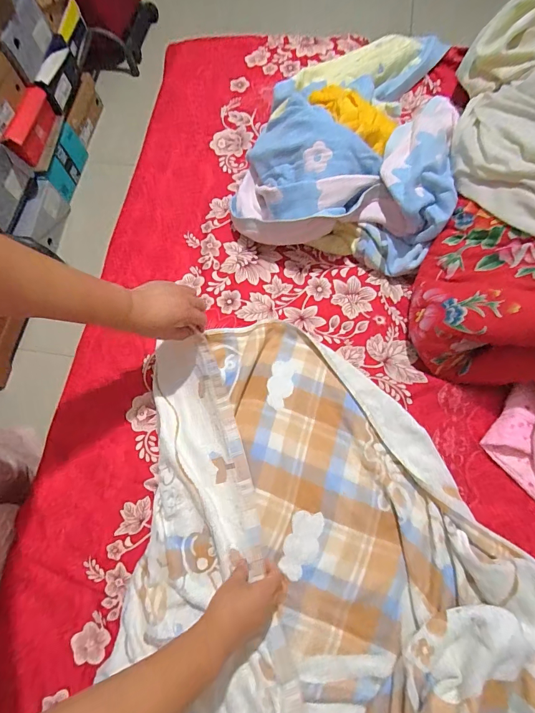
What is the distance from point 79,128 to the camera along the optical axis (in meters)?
1.371

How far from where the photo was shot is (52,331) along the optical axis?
121.1cm

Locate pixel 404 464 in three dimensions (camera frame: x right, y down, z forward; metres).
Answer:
(0.206, 0.161, 0.555)

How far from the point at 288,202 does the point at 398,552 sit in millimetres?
575

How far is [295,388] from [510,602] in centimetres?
40.5

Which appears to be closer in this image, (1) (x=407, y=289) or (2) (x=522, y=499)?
(2) (x=522, y=499)

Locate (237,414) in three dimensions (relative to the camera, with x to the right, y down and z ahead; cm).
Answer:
(-5.0, 9.6, 60.9)

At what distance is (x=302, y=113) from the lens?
620mm

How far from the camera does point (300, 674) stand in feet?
1.617

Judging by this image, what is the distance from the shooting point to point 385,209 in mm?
637

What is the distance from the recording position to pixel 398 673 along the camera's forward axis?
1.565 feet

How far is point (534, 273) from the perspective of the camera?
1.589 ft

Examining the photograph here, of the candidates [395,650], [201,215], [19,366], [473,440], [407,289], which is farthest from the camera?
[19,366]

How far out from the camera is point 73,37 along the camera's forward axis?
134.1 centimetres

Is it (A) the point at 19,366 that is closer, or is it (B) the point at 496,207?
(B) the point at 496,207

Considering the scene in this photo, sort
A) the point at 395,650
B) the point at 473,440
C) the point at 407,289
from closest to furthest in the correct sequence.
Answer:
the point at 395,650, the point at 473,440, the point at 407,289

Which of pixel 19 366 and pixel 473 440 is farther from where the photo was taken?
pixel 19 366

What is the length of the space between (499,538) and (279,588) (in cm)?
31.5

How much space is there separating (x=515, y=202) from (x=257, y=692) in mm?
742

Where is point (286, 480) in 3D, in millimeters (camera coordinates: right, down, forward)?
(30, 193, 575)

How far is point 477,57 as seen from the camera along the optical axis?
0.635 m

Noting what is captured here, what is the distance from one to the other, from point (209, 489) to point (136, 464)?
129mm

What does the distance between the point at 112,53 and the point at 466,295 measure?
67.58 inches
